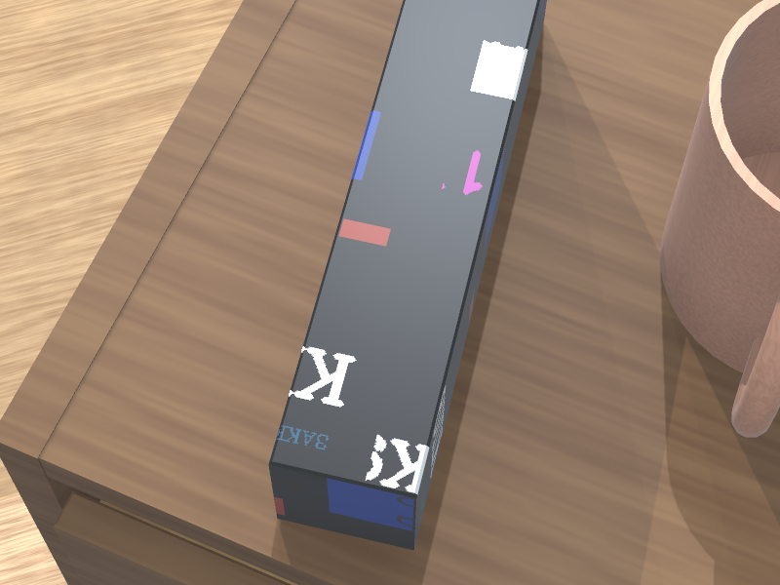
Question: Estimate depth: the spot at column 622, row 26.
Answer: approximately 56.8 centimetres

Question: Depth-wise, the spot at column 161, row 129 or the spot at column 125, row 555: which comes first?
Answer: the spot at column 125, row 555

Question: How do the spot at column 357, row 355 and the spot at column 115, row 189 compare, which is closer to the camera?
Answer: the spot at column 357, row 355

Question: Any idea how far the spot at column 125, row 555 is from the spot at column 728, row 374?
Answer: approximately 18.1 centimetres

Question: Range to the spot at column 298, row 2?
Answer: approximately 57.1 centimetres

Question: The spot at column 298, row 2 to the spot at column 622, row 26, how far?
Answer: approximately 10.4 centimetres

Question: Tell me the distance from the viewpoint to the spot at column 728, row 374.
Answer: approximately 51.4 centimetres

